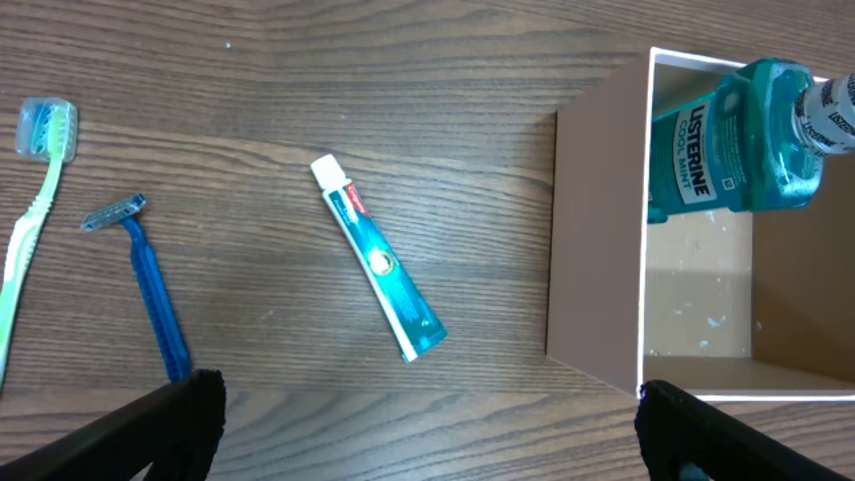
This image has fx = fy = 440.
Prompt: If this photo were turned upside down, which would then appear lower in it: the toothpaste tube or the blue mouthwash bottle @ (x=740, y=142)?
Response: the blue mouthwash bottle

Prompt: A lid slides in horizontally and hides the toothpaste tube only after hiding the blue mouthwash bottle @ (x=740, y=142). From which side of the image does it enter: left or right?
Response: right

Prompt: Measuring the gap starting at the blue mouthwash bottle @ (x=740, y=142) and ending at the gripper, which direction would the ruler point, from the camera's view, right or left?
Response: left

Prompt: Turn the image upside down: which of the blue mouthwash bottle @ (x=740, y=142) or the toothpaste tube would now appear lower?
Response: the blue mouthwash bottle

